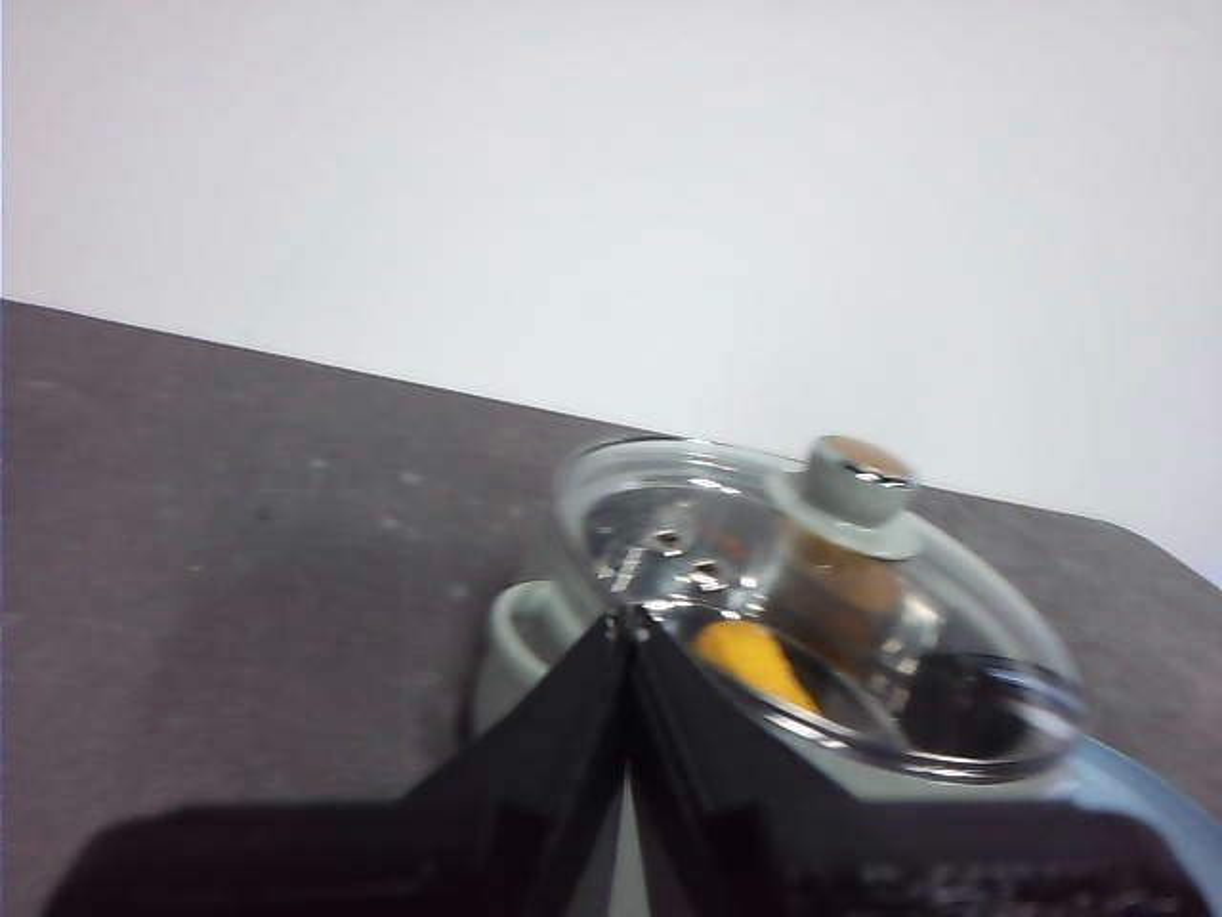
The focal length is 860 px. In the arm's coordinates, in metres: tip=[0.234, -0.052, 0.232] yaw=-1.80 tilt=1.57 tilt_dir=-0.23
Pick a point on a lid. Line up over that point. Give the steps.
Lid: pixel (905, 669)
Where the gripper would land: below the image
Gap right in the image ≈ 0.196 m
Gap up in the image ≈ 0.266 m
Image right, in the arm's axes = (cos(yaw), sin(yaw)) = (cos(-1.80), sin(-1.80)) = (-0.227, -0.974)
Image up, in the arm's axes = (-sin(yaw), cos(yaw)) = (0.974, -0.227)
Move = gap right × image right + gap up × image up = 0.196 × (-0.227, -0.974) + 0.266 × (0.974, -0.227) = (0.215, -0.251) m
New position = tip + move = (0.234, -0.052) + (0.215, -0.251) = (0.449, -0.303) m
Distance to move = √(0.215² + (-0.251)²) = 0.330 m
Already lined up (within 0.02 m)? 0.330 ≥ 0.02, so no
